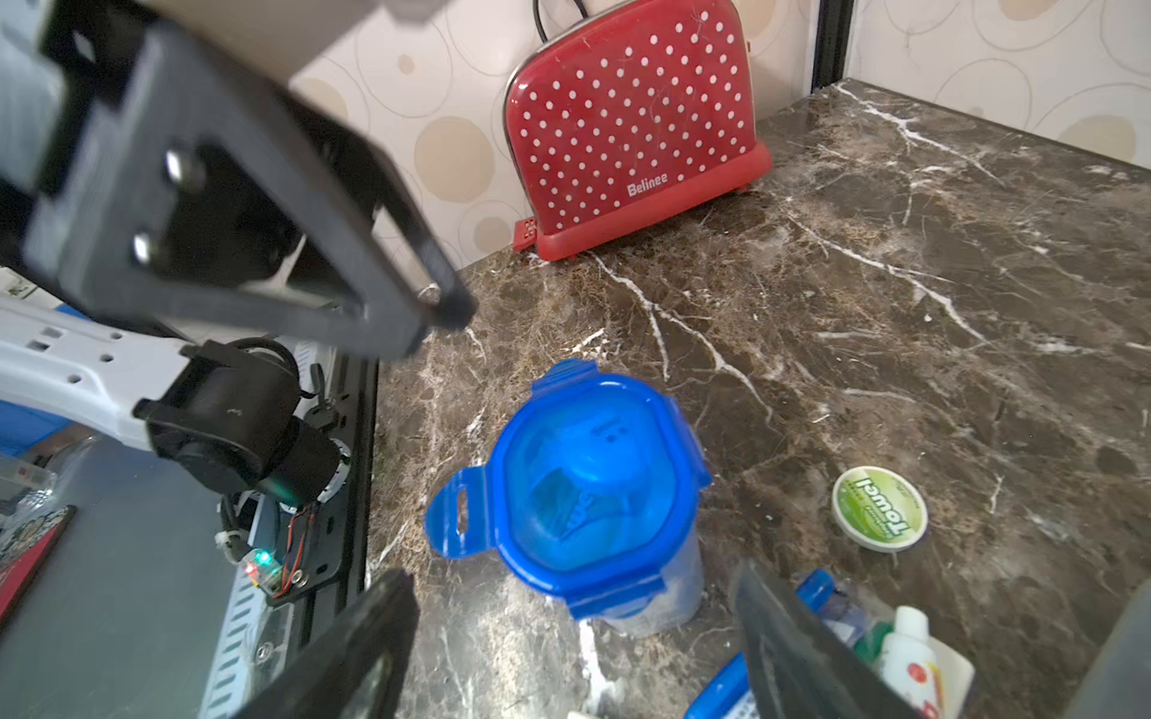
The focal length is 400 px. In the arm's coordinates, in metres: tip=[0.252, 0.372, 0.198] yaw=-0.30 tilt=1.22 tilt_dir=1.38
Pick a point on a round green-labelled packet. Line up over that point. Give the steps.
Round green-labelled packet: at (877, 503)
Where the gripper would land: (669, 683)
Offset right in the image ≈ 0.136 m
Offset up in the image ≈ 0.077 m
Image right, in the arm's axes = (cos(yaw), sin(yaw)) = (cos(-0.30), sin(-0.30)) = (0.955, -0.296)
Image up, in the arm's axes = (-sin(yaw), cos(yaw)) = (0.296, 0.955)
Move = offset right × image right + offset up × image up = 0.136 × (0.955, -0.296) + 0.077 × (0.296, 0.955) = (0.153, 0.033) m
Target = tip + move = (0.252, 0.372) + (0.153, 0.033) = (0.405, 0.405) m
Distance to move = √(0.153² + 0.033²) = 0.157 m
Already lined up (within 0.02 m)? 0.157 ≥ 0.02, so no
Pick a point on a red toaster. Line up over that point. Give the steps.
Red toaster: at (629, 113)
Where the gripper would land: (669, 683)
Offset right in the image ≈ 0.038 m (measured in the arm's xy plane; from this camera angle, the point appears left of the landing spot)
Offset up in the image ≈ 0.405 m
Image right, in the arm's axes = (cos(yaw), sin(yaw)) = (cos(-0.30), sin(-0.30)) = (0.955, -0.296)
Image up, in the arm's axes = (-sin(yaw), cos(yaw)) = (0.296, 0.955)
Move = offset right × image right + offset up × image up = 0.038 × (0.955, -0.296) + 0.405 × (0.296, 0.955) = (0.156, 0.376) m
Target = tip + move = (0.252, 0.372) + (0.156, 0.376) = (0.408, 0.748) m
Distance to move = √(0.156² + 0.376²) = 0.407 m
Already lined up (within 0.02 m)? 0.407 ≥ 0.02, so no
